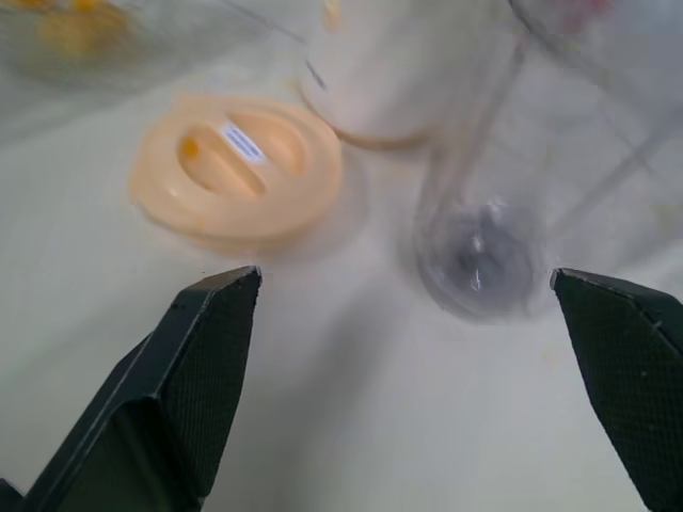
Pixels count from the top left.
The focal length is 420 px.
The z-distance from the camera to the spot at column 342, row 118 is 0.317 m.
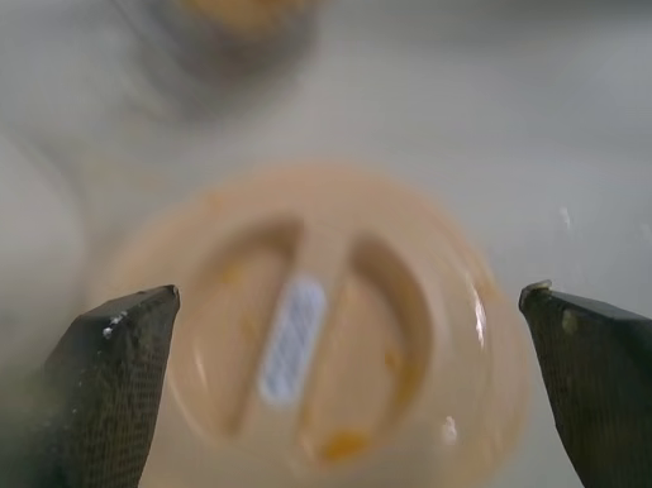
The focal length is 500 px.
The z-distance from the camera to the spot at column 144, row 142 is 0.213 m.
